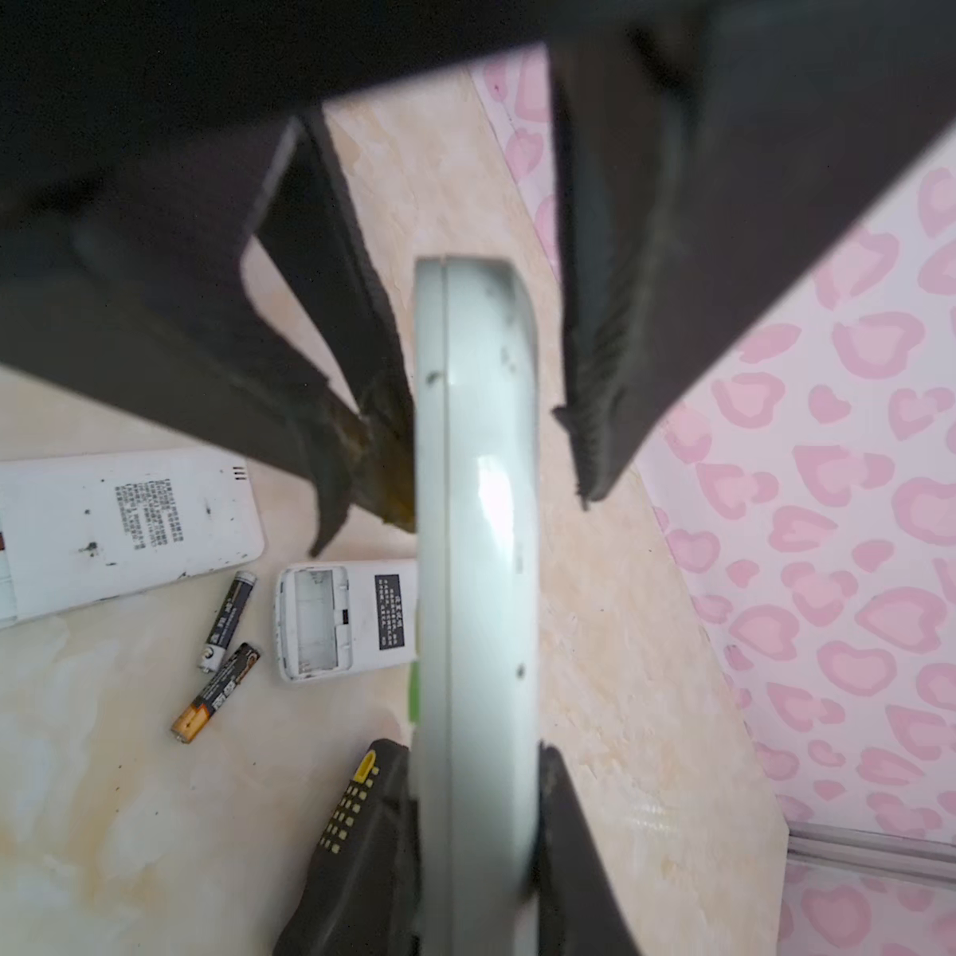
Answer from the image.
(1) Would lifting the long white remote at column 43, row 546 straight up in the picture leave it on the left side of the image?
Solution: yes
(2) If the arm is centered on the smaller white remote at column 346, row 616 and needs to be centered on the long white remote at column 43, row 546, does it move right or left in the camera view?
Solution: left
